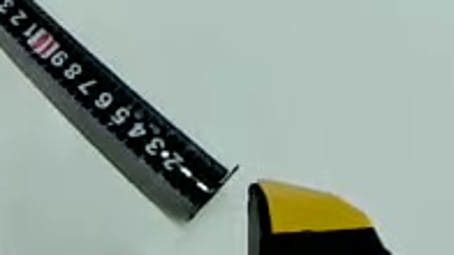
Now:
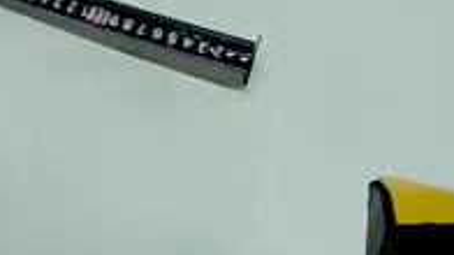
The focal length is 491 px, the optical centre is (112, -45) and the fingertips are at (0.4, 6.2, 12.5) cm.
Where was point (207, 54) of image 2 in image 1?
[155, 159]
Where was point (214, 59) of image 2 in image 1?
[160, 170]
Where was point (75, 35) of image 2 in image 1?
[8, 58]
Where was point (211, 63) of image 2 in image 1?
[155, 175]
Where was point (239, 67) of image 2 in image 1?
[187, 196]
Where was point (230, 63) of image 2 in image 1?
[179, 187]
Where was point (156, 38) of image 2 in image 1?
[99, 106]
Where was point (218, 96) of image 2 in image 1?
[146, 218]
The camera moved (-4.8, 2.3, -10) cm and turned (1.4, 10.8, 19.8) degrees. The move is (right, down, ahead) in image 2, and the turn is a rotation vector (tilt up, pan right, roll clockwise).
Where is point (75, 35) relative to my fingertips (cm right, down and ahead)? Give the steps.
In image 1: (8, 58)
Lens distortion: small
With the camera's turn undone = (8, 58) rotated by (-1.4, -10.8, -19.8) degrees = (-46, 124)
Disparity in x = -46 − 75 = -121 px
Pixels from centre = -46 − 112 = -158 px
Depth = (focal length × move right − pixels from centre × move ahead) / disparity = (491 × (-4.8) − (-158) × (-10)) / (-121) = (-2356.8 − 1580) / (-121) = -3936.8 / (-121) = 32.5 cm
Right of the camera = (x − centre x) × depth / focal length = (75 − 112) × 32.5 / 491 = -2.4 cm
Down from the camera = (y − centre y) × depth / focal length = (35 − (-45)) × 32.5 / 491 = 5.3 cm
Offset = (right, down, depth) − fingertips = (-2.4, 5.3, 32.5) − (0.4, 6.2, 12.5) = (-2.8, -0.9, 20.0) cm
Between the fingers? no
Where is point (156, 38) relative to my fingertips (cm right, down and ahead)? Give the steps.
In image 1: (99, 106)
Lens distortion: small
With the camera's turn undone = (99, 106) rotated by (-1.4, -10.8, -19.8) degrees = (62, 132)
Disparity in x = 62 − 156 = -94 px
Pixels from centre = 62 − 112 = -50 px
Depth = (focal length × move right − pixels from centre × move ahead) / disparity = (491 × (-4.8) − (-50) × (-10)) / (-94) = (-2356.8 − 500) / (-94) = -2856.8 / (-94) = 30.4 cm
Right of the camera = (x − centre x) × depth / focal length = (156 − 112) × 30.4 / 491 = 2.7 cm
Down from the camera = (y − centre y) × depth / focal length = (38 − (-45)) × 30.4 / 491 = 5.1 cm
Offset = (right, down, depth) − fingertips = (2.7, 5.1, 30.4) − (0.4, 6.2, 12.5) = (2.3, -1.1, 17.9) cm
Between the fingers? no
